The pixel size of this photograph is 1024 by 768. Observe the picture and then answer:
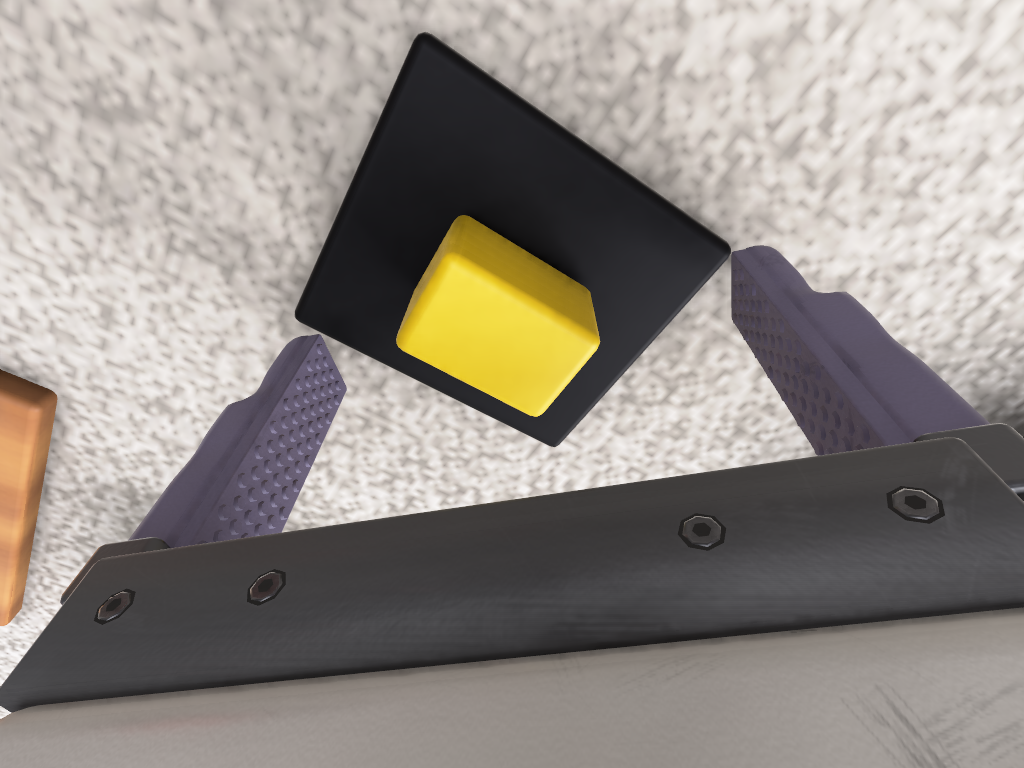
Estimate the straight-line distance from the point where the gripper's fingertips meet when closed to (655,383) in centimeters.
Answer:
5.9

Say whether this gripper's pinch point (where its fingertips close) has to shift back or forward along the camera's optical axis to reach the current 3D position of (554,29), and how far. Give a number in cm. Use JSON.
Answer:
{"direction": "back", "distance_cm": 2.4}

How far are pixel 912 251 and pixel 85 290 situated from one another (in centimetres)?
24.6

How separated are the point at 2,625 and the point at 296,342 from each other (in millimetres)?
251

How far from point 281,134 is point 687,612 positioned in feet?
0.482

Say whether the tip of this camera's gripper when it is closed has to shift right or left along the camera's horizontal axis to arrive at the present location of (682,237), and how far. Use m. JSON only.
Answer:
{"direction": "right", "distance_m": 0.044}

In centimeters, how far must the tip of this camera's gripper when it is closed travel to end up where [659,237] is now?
4.5

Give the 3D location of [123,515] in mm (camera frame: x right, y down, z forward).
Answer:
(-163, 55, 230)

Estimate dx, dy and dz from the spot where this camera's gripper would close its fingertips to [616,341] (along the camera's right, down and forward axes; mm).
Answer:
(30, 3, 20)

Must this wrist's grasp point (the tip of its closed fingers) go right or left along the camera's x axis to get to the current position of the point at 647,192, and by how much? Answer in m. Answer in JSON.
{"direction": "right", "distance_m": 0.033}

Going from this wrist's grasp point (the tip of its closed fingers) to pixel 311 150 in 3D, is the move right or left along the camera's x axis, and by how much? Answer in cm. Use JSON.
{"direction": "left", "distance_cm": 5.6}

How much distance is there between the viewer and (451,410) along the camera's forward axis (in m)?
0.194

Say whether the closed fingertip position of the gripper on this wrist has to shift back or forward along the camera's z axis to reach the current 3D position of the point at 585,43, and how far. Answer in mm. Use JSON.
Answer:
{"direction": "back", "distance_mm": 22}

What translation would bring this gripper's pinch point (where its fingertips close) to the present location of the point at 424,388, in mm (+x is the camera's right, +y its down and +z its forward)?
(-33, 18, 37)

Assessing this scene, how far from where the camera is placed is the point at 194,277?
0.167 meters

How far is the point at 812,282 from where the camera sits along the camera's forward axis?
163 mm

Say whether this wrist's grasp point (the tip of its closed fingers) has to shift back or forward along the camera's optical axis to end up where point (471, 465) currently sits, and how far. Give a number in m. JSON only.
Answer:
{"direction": "forward", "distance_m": 0.057}

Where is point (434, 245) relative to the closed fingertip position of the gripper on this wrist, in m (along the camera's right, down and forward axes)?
(-0.025, -0.023, 0.003)

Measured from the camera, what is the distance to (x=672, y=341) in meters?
0.176

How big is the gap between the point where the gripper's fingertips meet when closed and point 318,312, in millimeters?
64
